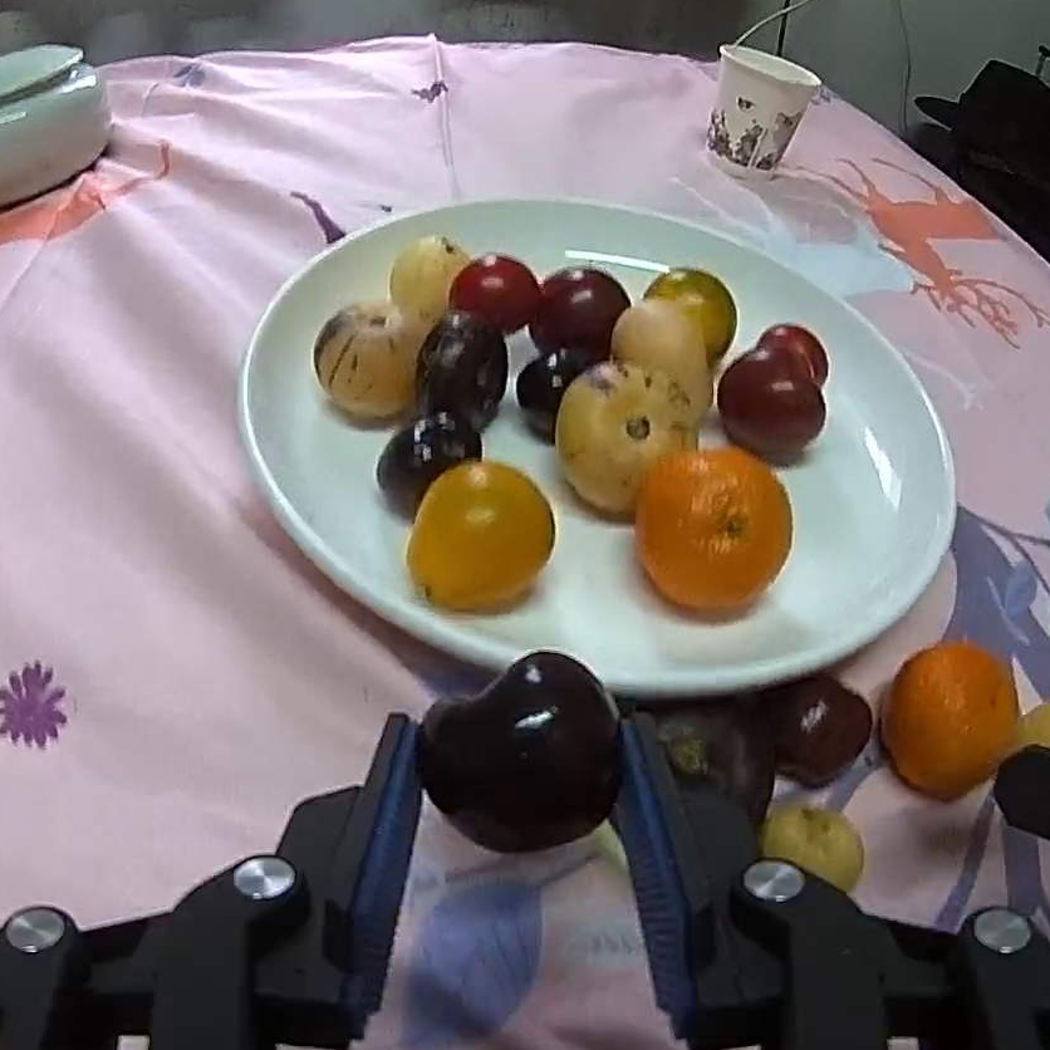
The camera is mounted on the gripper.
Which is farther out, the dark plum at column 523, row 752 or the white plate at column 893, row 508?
the white plate

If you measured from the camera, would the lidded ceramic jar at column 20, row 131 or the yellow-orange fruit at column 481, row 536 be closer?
the yellow-orange fruit

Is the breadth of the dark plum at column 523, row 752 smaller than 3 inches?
yes

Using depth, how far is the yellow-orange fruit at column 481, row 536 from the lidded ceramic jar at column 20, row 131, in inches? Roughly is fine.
17 inches

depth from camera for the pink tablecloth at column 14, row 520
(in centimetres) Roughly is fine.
23 centimetres

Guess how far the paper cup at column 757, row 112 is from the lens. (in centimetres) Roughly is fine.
44 centimetres

